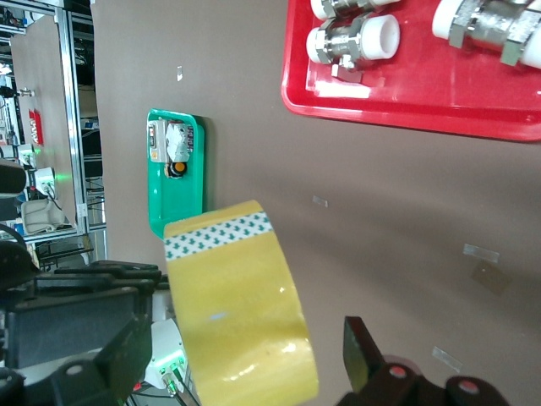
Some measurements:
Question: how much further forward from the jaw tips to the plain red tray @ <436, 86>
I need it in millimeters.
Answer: 185

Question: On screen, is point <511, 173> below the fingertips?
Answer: no

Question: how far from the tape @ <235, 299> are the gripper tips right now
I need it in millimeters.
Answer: 48

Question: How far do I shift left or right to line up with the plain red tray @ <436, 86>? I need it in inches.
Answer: 7.1 right

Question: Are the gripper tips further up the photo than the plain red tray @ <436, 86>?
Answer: no

